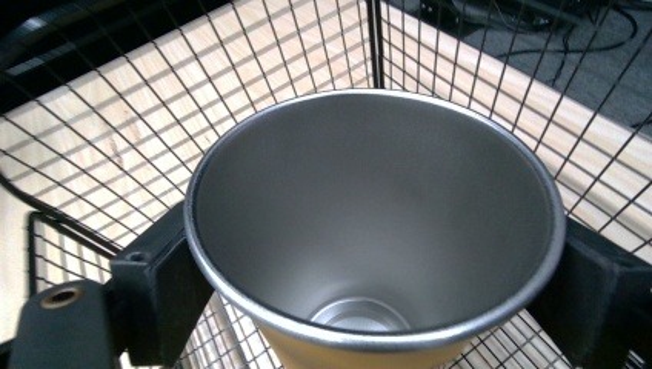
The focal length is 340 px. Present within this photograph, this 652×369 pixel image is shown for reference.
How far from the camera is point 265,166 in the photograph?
0.096 metres

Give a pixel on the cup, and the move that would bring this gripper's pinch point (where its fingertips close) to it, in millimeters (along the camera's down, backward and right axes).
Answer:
(369, 208), offset (2, -12, 8)

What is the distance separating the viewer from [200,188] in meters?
0.075

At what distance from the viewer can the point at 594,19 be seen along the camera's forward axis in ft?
4.225

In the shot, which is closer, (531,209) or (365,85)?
(531,209)

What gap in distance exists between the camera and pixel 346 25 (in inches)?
14.54

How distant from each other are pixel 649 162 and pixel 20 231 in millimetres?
489

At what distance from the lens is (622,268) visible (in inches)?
2.26

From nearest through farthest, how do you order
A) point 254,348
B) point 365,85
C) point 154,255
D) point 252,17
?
point 154,255
point 254,348
point 365,85
point 252,17

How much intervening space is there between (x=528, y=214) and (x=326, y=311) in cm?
9.4

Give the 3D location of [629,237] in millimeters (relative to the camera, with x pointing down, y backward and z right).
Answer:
(31, -195, 179)

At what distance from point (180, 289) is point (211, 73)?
352 millimetres

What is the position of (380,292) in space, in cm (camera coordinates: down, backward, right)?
(4.7, -14.4, 2.4)

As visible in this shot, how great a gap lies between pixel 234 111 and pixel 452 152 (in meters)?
0.257

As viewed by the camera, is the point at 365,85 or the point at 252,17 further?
the point at 252,17

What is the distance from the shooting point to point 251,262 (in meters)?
0.094

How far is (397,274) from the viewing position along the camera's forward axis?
13.4cm

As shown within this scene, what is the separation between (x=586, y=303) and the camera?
6.3cm
